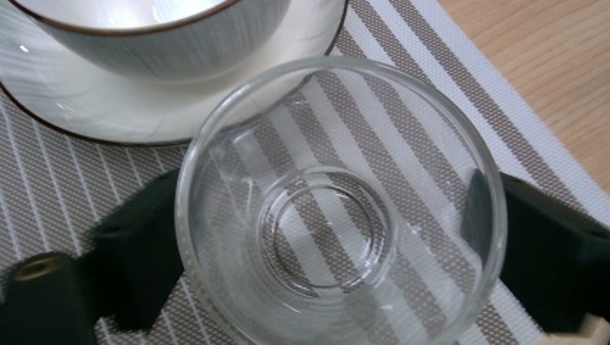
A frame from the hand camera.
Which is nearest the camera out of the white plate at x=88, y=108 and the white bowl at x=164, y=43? It looks like the white bowl is nearer.
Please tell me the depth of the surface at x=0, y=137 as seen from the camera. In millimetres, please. Somewhere near 168 millimetres.
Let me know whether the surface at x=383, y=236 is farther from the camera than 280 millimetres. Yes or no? No.
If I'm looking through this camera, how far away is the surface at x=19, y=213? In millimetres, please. Maybe 155 millimetres.
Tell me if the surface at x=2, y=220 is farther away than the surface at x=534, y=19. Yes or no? No.
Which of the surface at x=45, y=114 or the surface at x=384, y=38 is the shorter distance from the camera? The surface at x=45, y=114 is nearer the lens.
